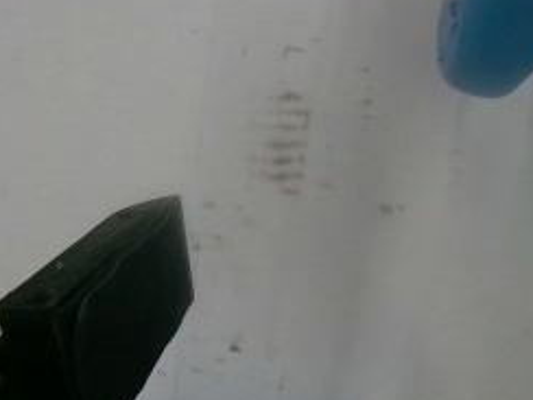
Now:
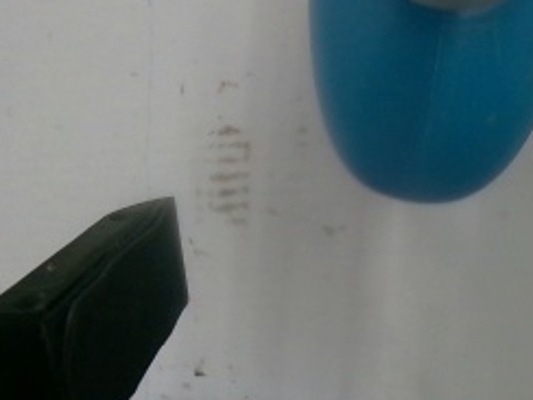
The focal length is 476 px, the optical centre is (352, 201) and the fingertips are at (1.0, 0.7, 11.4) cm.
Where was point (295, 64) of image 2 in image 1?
[366, 33]
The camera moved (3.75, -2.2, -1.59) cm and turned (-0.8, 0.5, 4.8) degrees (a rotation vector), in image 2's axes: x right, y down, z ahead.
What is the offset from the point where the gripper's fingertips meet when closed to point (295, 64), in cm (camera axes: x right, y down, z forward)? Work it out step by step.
Match in image 1: (366, 33)
Lens distortion: small
With the camera's turn undone = (366, 33) rotated by (0.8, -0.5, -4.8) degrees = (347, 25)
Shift in x = 347 - 295 = 52 px
Pixels from centre = 347 - 352 = -5 px
Depth = (focal length * move right - pixels from centre * move ahead) / shift = (476 * 3.75 - (-5) * (-1.59)) / 52 = (1785 - 7.95) / 52 = 1777.05 / 52 = 34.2 cm
Right of the camera = (x - centre x) * depth / focal length = (295 - 352) * 34.2 / 476 = -4.1 cm
Down from the camera = (y - centre y) * depth / focal length = (64 - 201) * 34.2 / 476 = -9.8 cm
From the fingertips = (right, down, depth) - fingertips = (-4.1, -9.8, 34.2) - (1.0, 0.7, 11.4) = (-5.1, -10.5, 22.8) cm
Is that point where the fingertips would close? no
